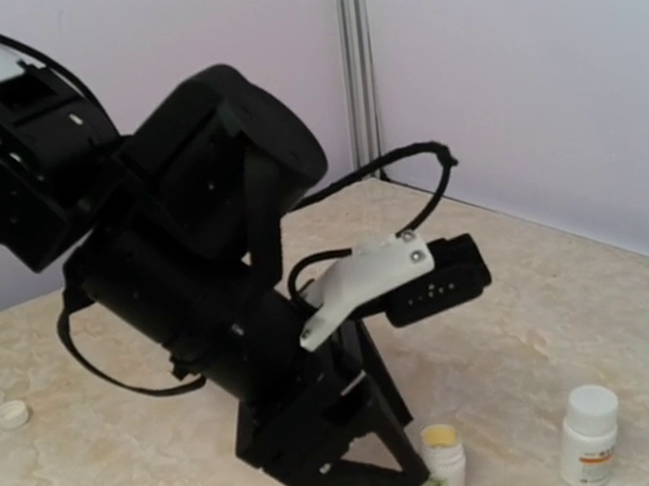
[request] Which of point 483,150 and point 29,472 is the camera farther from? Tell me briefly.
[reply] Point 483,150, it's more distant.
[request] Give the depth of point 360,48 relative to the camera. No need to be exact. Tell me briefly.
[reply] I'd estimate 37 inches.
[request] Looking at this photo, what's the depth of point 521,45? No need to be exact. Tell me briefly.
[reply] 29 inches or so.
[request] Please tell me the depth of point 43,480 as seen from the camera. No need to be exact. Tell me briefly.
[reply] 17 inches or so.
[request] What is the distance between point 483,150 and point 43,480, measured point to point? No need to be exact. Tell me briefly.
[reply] About 25 inches, straight-line.
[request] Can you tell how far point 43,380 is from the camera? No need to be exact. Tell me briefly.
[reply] Its depth is about 22 inches.
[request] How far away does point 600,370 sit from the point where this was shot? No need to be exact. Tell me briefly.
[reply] Around 19 inches.
